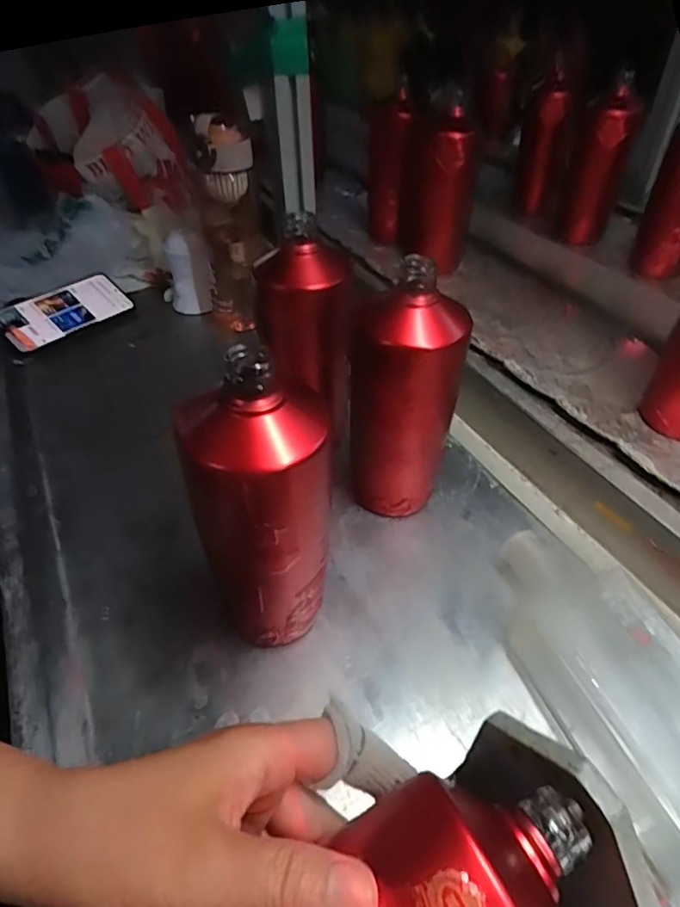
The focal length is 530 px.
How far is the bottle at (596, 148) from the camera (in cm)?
85.5
